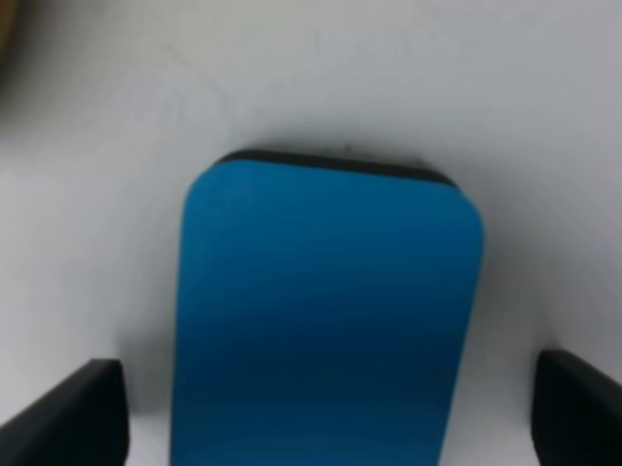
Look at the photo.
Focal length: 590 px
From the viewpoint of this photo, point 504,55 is 12.0 centimetres away.
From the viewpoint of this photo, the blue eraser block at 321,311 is 11.6 centimetres away.
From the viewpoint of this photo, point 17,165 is 12.7 centimetres away.
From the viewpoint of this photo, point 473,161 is 12.5 centimetres away.
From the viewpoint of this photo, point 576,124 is 12.3 centimetres away.
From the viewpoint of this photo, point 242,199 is 11.1 centimetres away.
